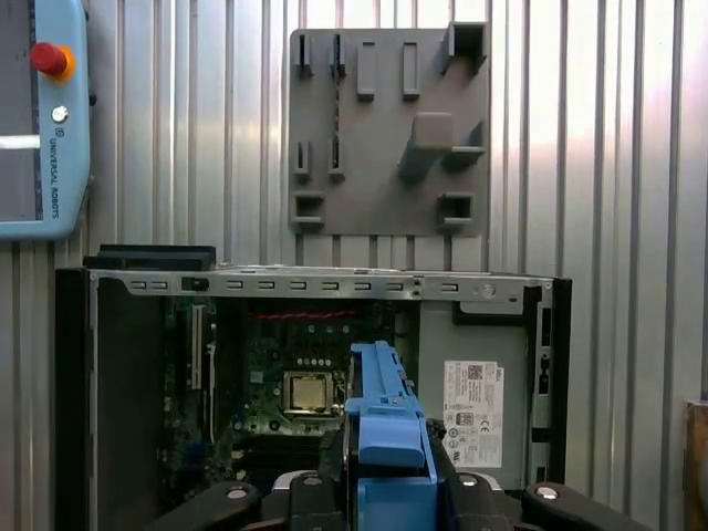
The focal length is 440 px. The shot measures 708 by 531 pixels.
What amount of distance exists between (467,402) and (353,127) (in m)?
0.30

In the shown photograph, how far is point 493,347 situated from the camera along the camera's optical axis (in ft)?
1.02

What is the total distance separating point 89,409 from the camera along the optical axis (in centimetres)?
31.1

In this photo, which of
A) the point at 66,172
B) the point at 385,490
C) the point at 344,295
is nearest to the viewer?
the point at 385,490

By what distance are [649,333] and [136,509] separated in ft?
1.78

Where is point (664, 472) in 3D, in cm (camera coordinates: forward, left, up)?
(46.4, -33.3, -21.7)

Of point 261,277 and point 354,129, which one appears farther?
point 354,129

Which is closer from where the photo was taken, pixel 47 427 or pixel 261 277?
pixel 261 277

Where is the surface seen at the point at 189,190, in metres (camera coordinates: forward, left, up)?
(0.473, 0.178, 0.086)

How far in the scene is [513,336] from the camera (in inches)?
12.25

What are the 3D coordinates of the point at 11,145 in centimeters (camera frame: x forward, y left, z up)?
(44.3, 35.1, 12.8)

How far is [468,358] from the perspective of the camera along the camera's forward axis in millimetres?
313

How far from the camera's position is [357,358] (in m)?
0.23

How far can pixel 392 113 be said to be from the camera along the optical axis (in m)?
0.46

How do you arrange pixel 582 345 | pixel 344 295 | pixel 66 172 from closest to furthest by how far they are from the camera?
pixel 344 295 → pixel 66 172 → pixel 582 345

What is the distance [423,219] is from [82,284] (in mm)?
314

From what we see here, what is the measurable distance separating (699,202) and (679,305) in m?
0.11

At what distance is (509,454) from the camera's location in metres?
0.31

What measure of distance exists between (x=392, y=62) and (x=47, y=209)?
38.2cm

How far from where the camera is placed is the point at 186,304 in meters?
0.46

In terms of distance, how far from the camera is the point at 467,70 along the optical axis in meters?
0.46

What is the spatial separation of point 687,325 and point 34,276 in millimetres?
712

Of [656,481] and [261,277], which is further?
[656,481]
